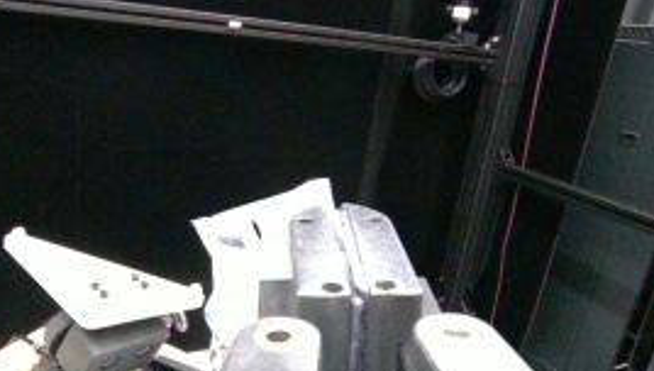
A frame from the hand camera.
Work out how far the spot at pixel 113,235 is from the camera's viewpoint. I need it in centimetres. Answer in JSON.
Answer:
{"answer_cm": 118.7}
In terms of distance to the camera, which is greater: the spot at pixel 572,313 or the spot at pixel 64,176? Answer in JSON.
Answer:
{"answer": "spot at pixel 572,313"}
For this image, determine the depth of the spot at pixel 84,264. I need it in centimetres. Answer in JSON.
Answer:
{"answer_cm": 25.9}
How far into the scene is the spot at pixel 625,267, counting from the camera in centimetres? Answer in JSON.
Answer:
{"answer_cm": 151.5}
